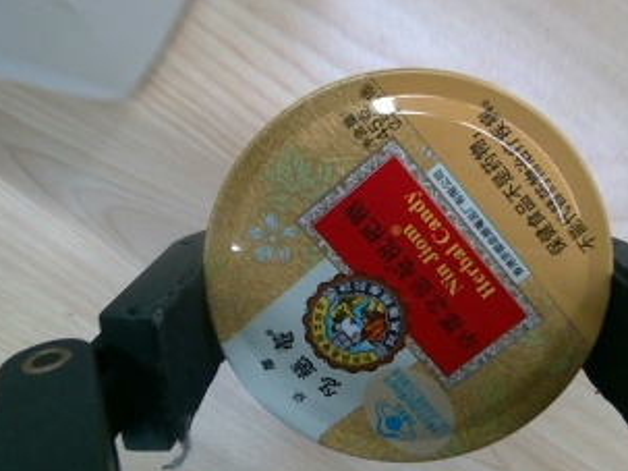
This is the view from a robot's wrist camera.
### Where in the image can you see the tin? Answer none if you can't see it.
x=411, y=262

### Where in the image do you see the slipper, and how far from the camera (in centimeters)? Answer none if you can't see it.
none

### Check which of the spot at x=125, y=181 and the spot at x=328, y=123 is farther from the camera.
spot at x=125, y=181

